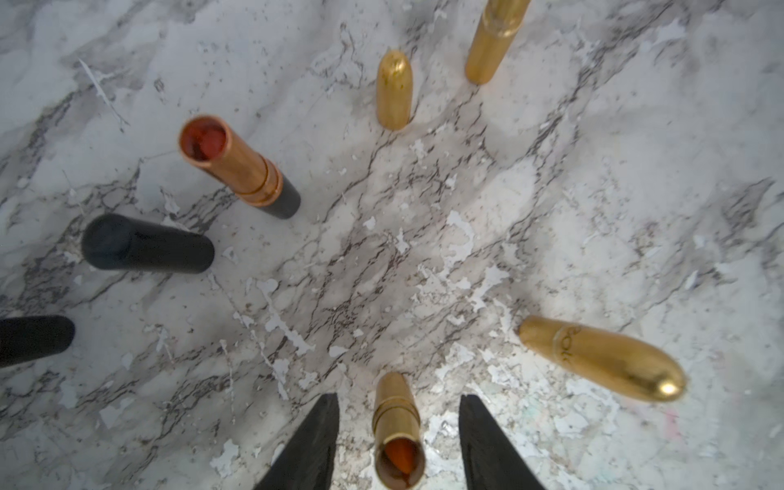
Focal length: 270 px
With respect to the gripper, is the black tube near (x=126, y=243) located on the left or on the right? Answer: With the gripper as reference, the black tube near (x=126, y=243) sits to the left.
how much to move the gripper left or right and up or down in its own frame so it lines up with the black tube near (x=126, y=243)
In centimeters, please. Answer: In the gripper's own frame, pointing the fingers straight at the black tube near (x=126, y=243) calls for a shift of 9.8cm to the left and 4.5cm up.
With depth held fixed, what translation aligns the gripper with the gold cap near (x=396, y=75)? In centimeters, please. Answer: To point right at the gold cap near (x=396, y=75), I need to shift 0.0cm to the right and 9.7cm up.
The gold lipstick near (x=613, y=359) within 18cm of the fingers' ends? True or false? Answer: true
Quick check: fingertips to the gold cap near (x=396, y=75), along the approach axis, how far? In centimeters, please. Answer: The gold cap near (x=396, y=75) lies ahead of the gripper tips, along the gripper axis, by 7.9cm.
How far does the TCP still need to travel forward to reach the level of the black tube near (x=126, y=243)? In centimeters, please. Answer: The fingertips would come level with the black tube near (x=126, y=243) after a forward move of 2.8cm.
